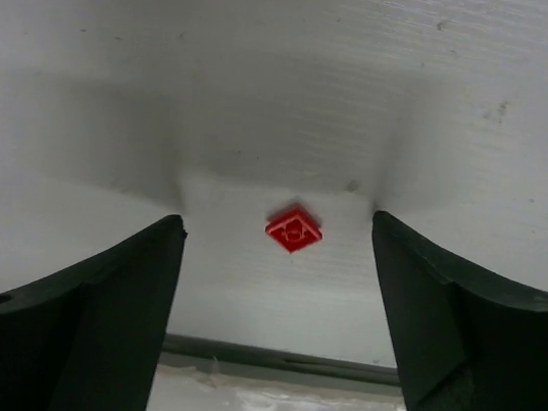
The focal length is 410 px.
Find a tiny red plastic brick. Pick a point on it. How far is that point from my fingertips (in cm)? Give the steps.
Where the fingertips would meet: pixel (277, 221), depth ~ 14.9 cm
Tiny red plastic brick: pixel (293, 227), depth ~ 15.4 cm
Forward = object depth - fingertip depth = 15.4 - 14.9 = 0.5 cm
Right of the fingertips ~ 0.6 cm
Down from the fingertips ~ 0.3 cm
Distance = sqrt(forward**2 + right**2 + down**2) = sqrt(0.5**2 + 0.6**2 + 0.3**2) = 0.8 cm
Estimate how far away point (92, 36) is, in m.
0.116
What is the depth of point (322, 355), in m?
0.214
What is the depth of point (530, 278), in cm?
17.0
